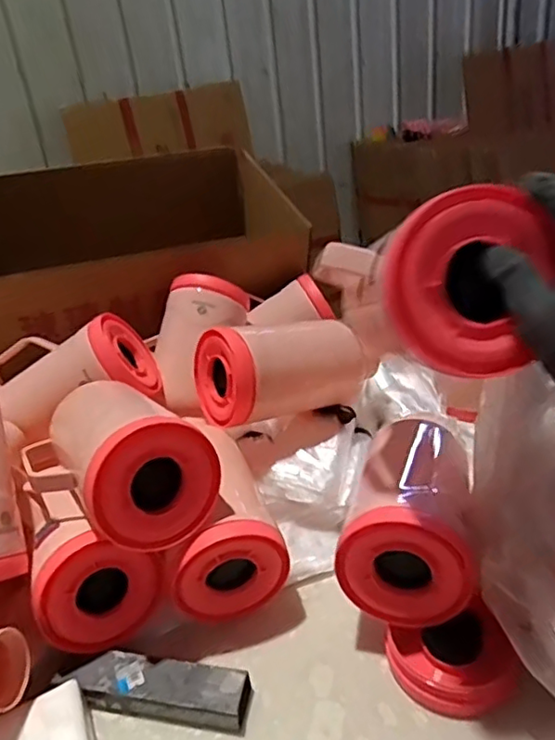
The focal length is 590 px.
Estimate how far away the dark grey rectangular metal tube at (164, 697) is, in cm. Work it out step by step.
Endpoints: (53, 682), (248, 713)
Actual span ≈ 19.8 cm
Span in pixels = sqrt((248 - 53)^2 + (713 - 682)^2) = 197 px
Distance = focal length * actual span / span in pixels = 590 * 19.8 / 197 = 59.3 cm
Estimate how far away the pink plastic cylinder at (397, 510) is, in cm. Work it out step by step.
Endpoints: (406, 418), (406, 628)
Actual span ≈ 22.7 cm
Span in pixels = 628 - 418 = 210 px
Distance = focal length * actual span / span in pixels = 590 * 22.7 / 210 = 63.8 cm
